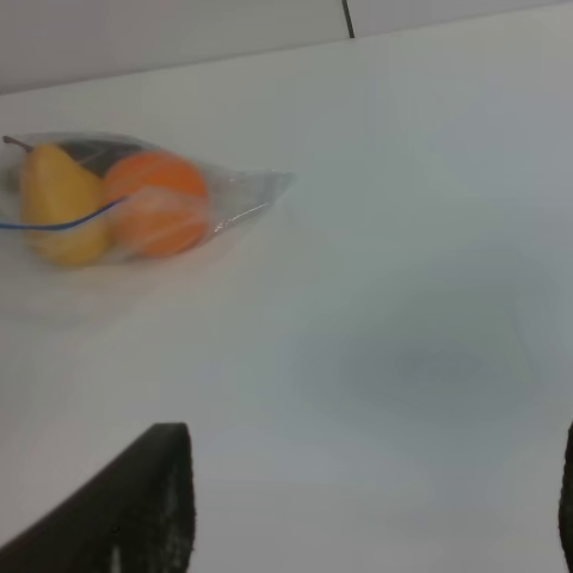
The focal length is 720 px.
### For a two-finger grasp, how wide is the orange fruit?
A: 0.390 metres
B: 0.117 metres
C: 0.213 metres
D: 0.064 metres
D

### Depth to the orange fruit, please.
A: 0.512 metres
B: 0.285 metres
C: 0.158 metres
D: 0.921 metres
A

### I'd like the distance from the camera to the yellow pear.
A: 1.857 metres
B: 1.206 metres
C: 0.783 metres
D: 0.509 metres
D

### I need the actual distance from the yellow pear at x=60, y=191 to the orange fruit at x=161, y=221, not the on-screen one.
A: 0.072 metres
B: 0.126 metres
A

